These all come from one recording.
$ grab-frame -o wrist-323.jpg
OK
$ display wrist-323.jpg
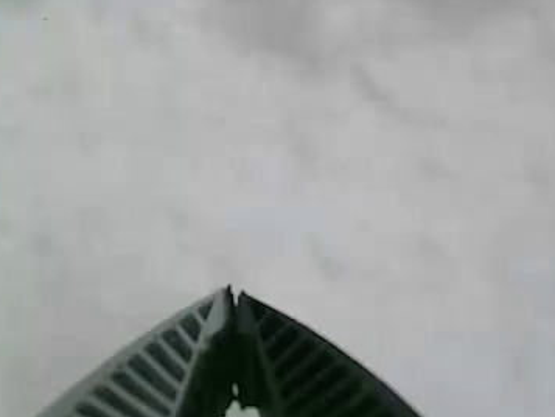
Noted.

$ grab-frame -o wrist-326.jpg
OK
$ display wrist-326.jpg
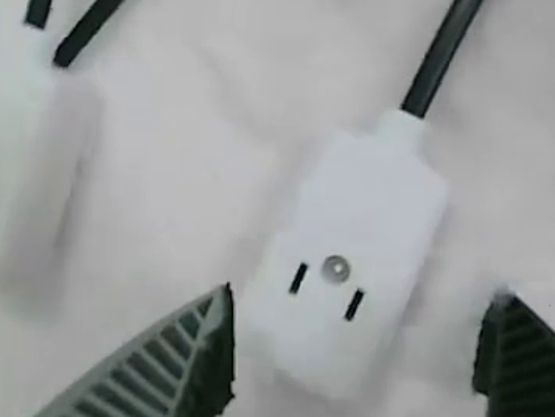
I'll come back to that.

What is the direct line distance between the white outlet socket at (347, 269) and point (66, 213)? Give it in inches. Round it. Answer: Roughly 3in in a straight line.
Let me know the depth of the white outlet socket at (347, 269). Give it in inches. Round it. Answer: It's 5in away.
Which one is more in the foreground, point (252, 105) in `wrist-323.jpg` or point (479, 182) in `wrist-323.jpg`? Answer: Point (479, 182) in `wrist-323.jpg`.
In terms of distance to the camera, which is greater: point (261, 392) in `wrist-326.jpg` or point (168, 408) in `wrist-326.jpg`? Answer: point (261, 392) in `wrist-326.jpg`
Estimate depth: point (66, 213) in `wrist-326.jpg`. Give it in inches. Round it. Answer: Around 7in.
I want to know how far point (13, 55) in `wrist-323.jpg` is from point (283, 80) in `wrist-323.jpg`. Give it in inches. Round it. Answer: roughly 3in
